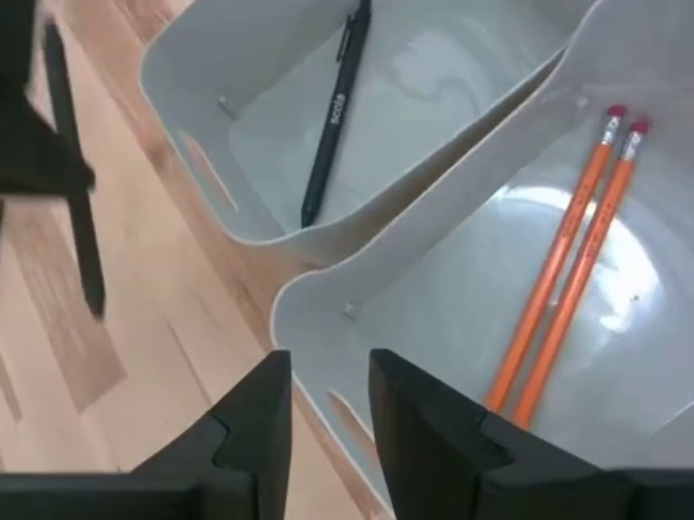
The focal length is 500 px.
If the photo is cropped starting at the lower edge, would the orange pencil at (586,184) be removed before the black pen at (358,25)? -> yes
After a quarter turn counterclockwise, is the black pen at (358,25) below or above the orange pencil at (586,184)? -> below
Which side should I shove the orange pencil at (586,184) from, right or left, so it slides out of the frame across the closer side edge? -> left
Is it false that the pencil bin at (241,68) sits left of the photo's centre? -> no
